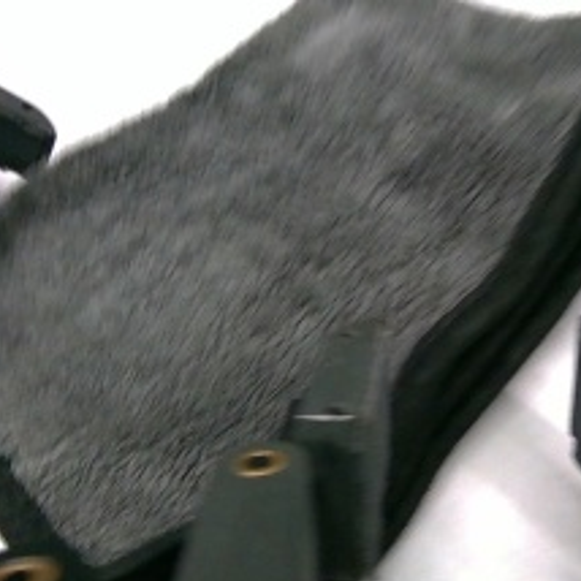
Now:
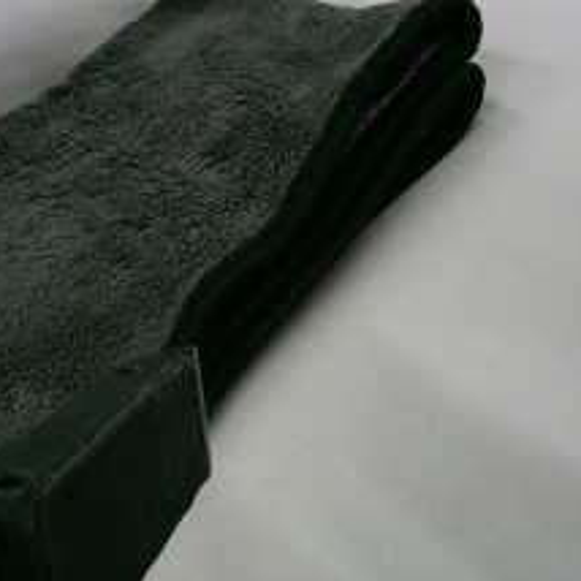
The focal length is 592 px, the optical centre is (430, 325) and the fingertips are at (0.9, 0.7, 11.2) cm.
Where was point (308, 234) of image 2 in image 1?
[537, 284]
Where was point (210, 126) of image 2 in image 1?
[397, 142]
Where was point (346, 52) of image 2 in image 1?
[548, 70]
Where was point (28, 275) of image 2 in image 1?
[193, 314]
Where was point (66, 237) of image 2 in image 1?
[233, 269]
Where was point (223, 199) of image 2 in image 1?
[428, 233]
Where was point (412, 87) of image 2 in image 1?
out of view
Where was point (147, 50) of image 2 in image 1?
[294, 54]
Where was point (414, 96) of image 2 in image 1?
out of view
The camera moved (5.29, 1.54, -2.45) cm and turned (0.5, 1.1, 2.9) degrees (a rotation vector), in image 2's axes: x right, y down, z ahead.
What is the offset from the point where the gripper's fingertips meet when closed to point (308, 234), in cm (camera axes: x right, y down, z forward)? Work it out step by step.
Same point in image 1: (537, 284)
Lens distortion: small
Corrected for the turn = (537, 284) rotated by (-0.5, -1.1, -2.9) degrees = (523, 284)
Disparity in x = 523 − 308 = 215 px
Pixels from centre = 523 − 430 = 93 px
Depth = (focal length × move right − pixels from centre × move ahead) / disparity = (592 × 5.29 − 93 × (-2.45)) / 215 = (3131.68 − (-227.85)) / 215 = 3359.53 / 215 = 15.6 cm
Right of the camera = (x − centre x) × depth / focal length = (308 − 430) × 15.6 / 592 = -3.2 cm
Down from the camera = (y − centre y) × depth / focal length = (234 − 325) × 15.6 / 592 = -2.4 cm
Offset = (right, down, depth) − fingertips = (-3.2, -2.4, 15.6) − (0.9, 0.7, 11.2) = (-4.1, -3.1, 4.4) cm
Between the fingers? no
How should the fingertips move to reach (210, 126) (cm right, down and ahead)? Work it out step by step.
Same point in image 1: (397, 142)
Lens distortion: small
Corrected for the turn = (397, 142) rotated by (-0.5, -1.1, -2.9) degrees = (377, 150)
Disparity in x = 377 − 210 = 167 px
Pixels from centre = 377 − 430 = -53 px
Depth = (focal length × move right − pixels from centre × move ahead) / disparity = (592 × 5.29 − (-53) × (-2.45)) / 167 = (3131.68 − 129.85) / 167 = 3001.83 / 167 = 18.0 cm
Right of the camera = (x − centre x) × depth / focal length = (210 − 430) × 18.0 / 592 = -6.7 cm
Down from the camera = (y − centre y) × depth / focal length = (126 − 325) × 18.0 / 592 = -6.1 cm
Offset = (right, down, depth) − fingertips = (-6.7, -6.1, 18.0) − (0.9, 0.7, 11.2) = (-7.6, -6.8, 6.8) cm
Between the fingers? no
